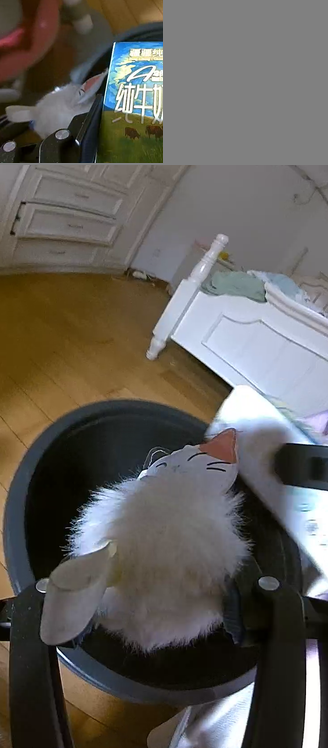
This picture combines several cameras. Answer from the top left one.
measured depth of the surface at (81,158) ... 7.8 cm
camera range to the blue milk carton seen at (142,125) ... 9.7 cm
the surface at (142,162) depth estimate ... 8.7 cm
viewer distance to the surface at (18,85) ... 59.3 cm
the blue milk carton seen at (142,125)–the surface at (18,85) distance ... 55.4 cm
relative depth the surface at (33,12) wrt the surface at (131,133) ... 44.9 cm
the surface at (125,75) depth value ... 11.6 cm
